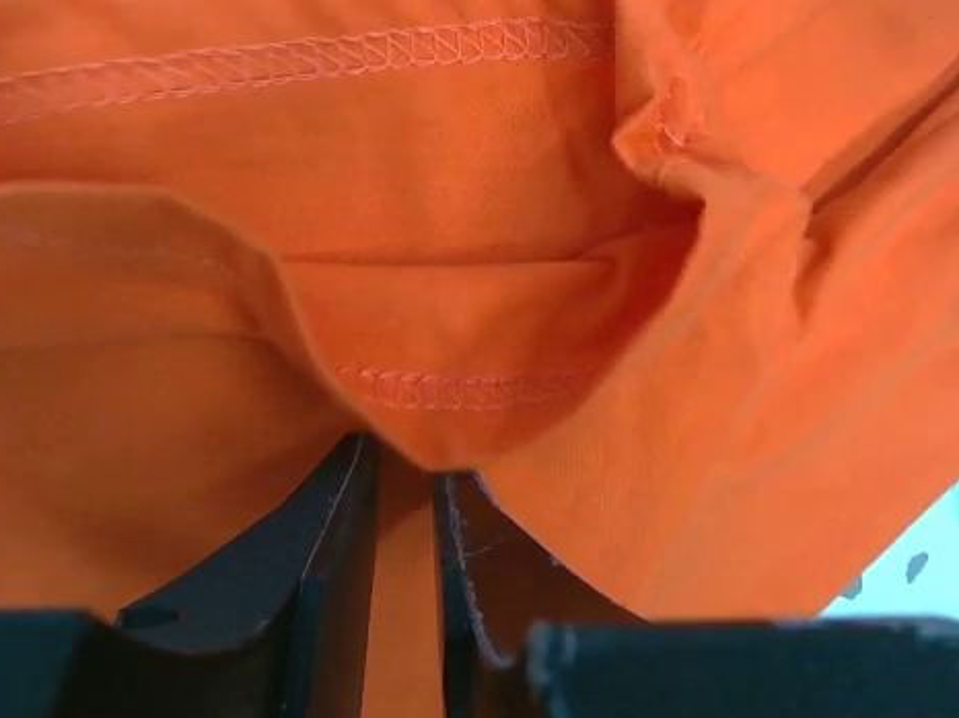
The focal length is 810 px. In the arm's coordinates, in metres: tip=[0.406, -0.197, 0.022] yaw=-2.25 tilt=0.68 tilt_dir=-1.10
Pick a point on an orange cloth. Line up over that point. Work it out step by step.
Orange cloth: at (632, 167)
Where the gripper would land: (403, 451)
Gap right in the picture ≈ 0.039 m
Gap up in the picture ≈ 0.052 m
Picture right, in the arm's axes = (cos(yaw), sin(yaw)) = (cos(-2.25), sin(-2.25)) = (-0.628, -0.778)
Picture up, in the arm's axes = (-sin(yaw), cos(yaw)) = (0.778, -0.628)
Move = gap right * picture right + gap up * picture up = 0.039 * (-0.628, -0.778) + 0.052 * (0.778, -0.628) = (0.016, -0.063) m
New position = tip + move = (0.406, -0.197) + (0.016, -0.063) = (0.422, -0.260) m
Distance to move = sqrt(0.016^2 + (-0.063)^2) = 0.065 m
Lined up already (within 0.02 m)? 0.065 >= 0.02, so no
